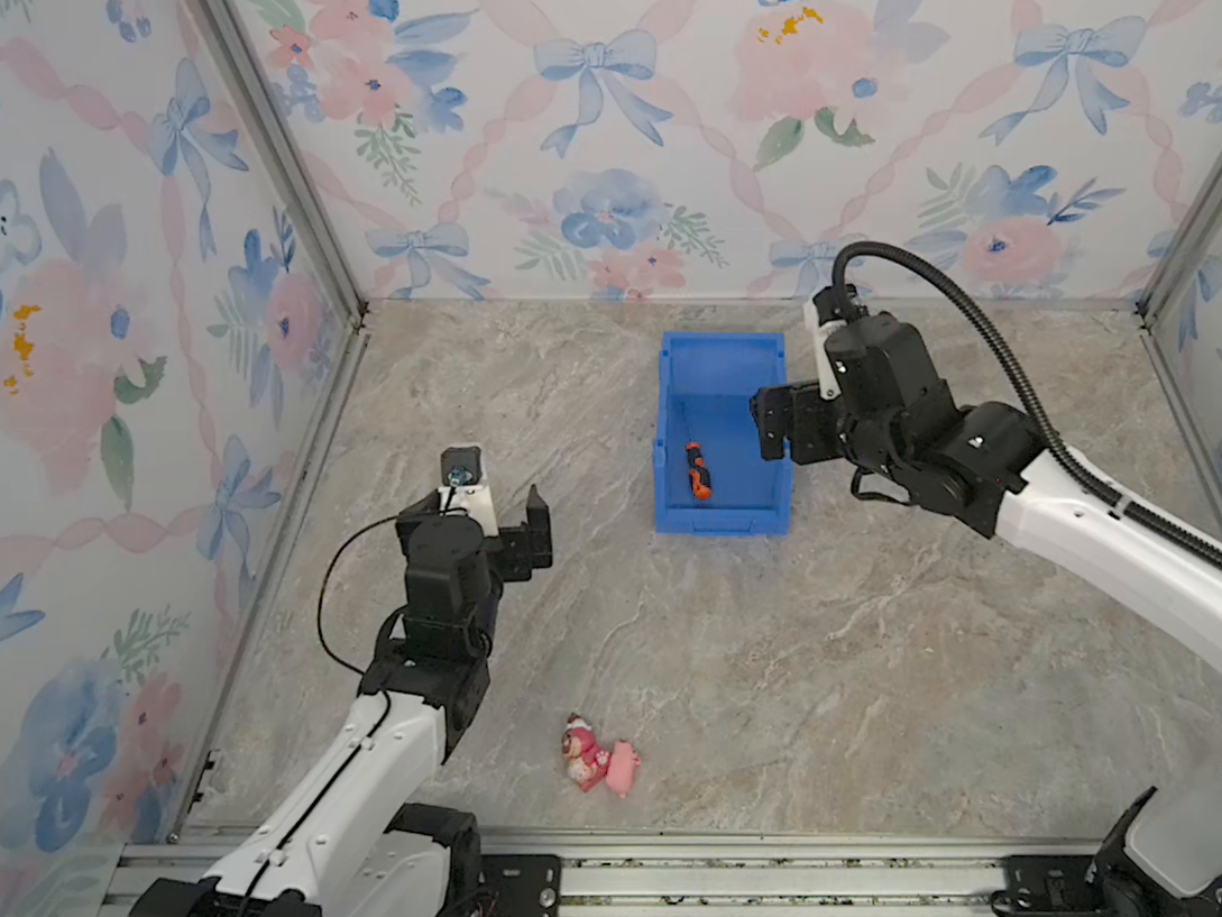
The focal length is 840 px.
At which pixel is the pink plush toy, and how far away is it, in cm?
(593, 767), 79.9 cm
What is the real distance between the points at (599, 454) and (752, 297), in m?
0.354
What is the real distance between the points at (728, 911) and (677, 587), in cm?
31.9
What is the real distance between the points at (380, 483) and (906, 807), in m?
0.702
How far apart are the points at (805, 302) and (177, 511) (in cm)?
83.2
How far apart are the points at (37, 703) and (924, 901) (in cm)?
77.1
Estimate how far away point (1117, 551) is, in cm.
49.4
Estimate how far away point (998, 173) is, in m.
1.095
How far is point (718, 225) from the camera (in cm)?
115.7
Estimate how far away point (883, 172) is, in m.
1.093
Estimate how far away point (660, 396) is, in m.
0.985
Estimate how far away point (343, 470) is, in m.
1.052
